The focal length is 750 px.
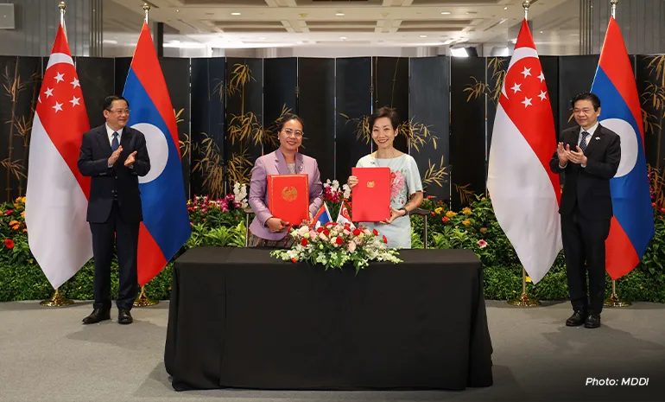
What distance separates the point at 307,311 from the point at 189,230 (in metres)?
2.41

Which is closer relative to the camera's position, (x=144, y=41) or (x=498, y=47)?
(x=144, y=41)

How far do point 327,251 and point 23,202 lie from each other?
12.4 feet

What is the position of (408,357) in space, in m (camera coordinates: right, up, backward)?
(0.36, -0.74, -3.55)

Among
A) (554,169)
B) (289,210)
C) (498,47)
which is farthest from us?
(498,47)

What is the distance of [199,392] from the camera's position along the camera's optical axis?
3.60 metres

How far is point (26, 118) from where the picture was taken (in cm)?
636

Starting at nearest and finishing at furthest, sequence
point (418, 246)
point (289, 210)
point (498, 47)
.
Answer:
point (289, 210) < point (418, 246) < point (498, 47)

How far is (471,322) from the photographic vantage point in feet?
11.7

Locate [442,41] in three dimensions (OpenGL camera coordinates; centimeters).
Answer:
(239, 346, -1641)

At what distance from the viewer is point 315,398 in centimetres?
351

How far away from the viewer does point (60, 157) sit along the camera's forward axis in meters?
5.43

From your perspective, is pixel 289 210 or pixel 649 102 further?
pixel 649 102

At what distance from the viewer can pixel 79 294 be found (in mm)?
5984

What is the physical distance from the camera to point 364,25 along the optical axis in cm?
1443

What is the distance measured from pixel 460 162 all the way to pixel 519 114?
1.30 m

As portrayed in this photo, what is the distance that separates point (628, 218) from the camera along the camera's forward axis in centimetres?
545

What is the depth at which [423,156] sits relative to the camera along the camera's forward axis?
6.75m

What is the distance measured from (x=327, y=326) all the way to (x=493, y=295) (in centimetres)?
278

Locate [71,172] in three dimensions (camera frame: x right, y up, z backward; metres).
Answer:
(-1.88, 0.21, -5.44)

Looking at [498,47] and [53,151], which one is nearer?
[53,151]

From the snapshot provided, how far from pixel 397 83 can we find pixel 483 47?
949cm

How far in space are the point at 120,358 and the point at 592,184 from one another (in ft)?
10.1
